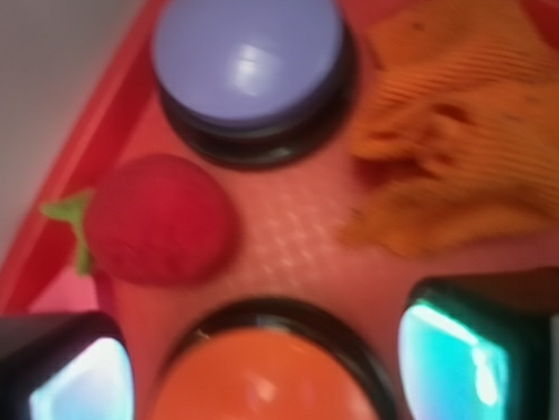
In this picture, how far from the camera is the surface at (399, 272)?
141 millimeters

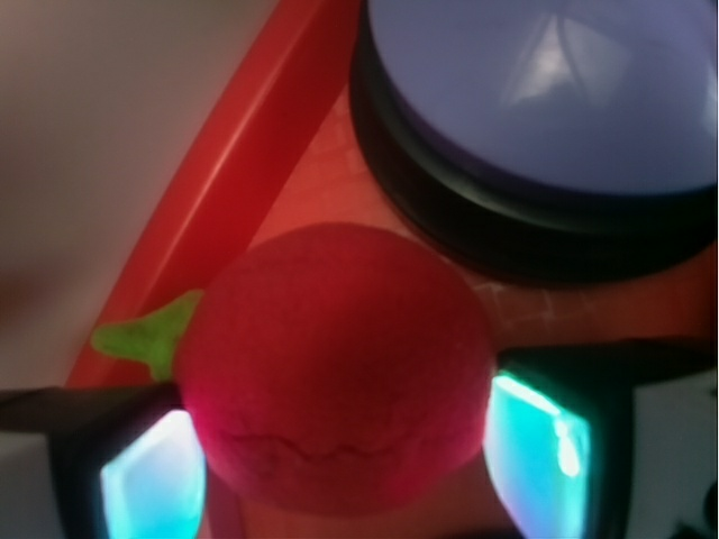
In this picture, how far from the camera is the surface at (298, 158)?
98 millimeters

